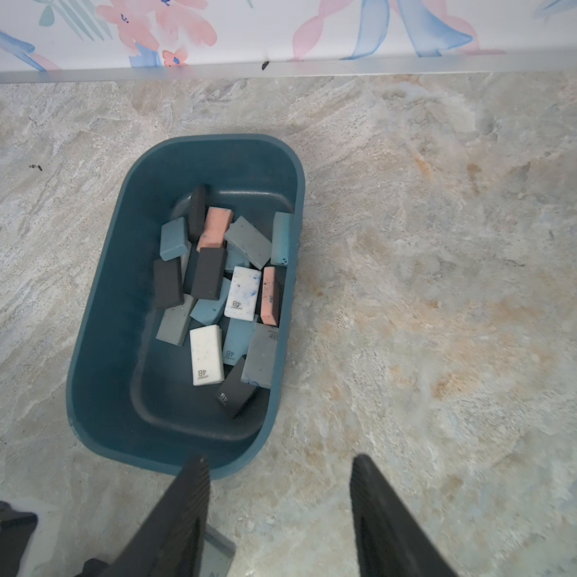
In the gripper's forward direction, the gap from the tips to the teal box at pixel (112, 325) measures 0.17 metres.
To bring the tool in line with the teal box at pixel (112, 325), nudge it left.
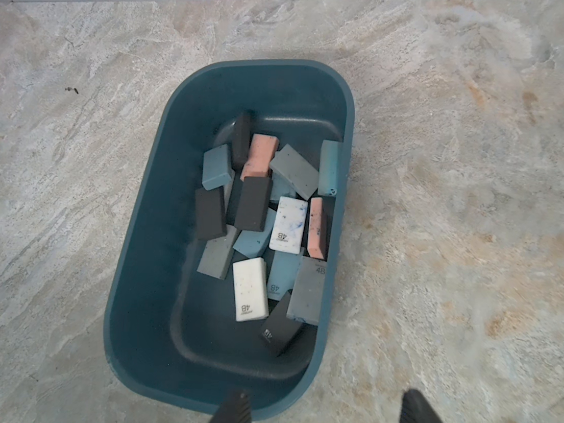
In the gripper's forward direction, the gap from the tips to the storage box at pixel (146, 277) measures 0.16 metres.
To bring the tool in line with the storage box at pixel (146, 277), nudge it left.
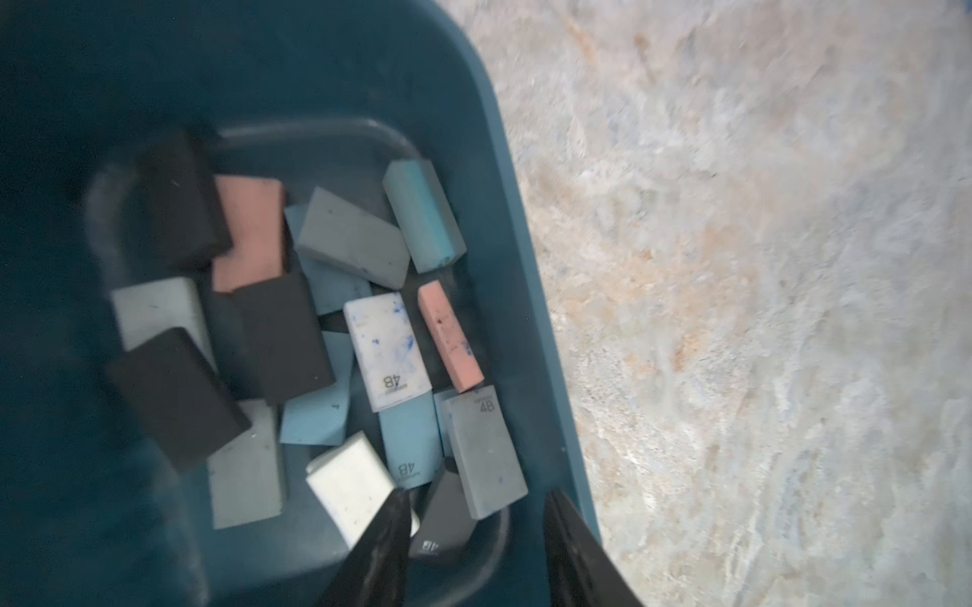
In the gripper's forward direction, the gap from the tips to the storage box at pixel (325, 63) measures 0.09 metres.
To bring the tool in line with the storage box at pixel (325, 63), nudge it left.
